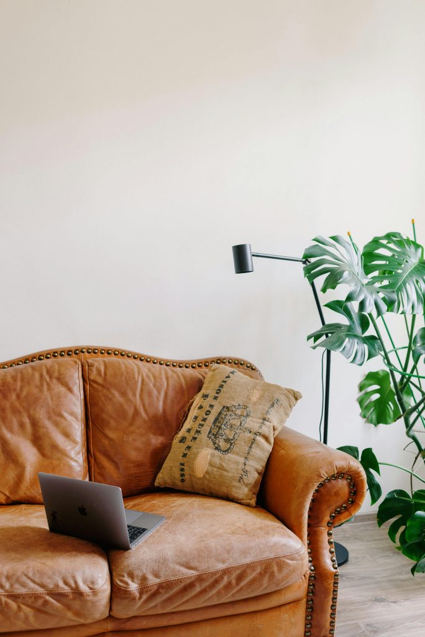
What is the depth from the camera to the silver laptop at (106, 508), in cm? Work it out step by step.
Edges: (41, 496), (165, 519)
Actual size across the line of sight ≈ 36.5 cm
Size in pixels = √((165 - 41)² + (519 - 496)²) = 126 px
Focal length ≈ 530 px
Depth = focal length · actual size / size in pixels = 530 · 36.5 / 126 = 153.5 cm
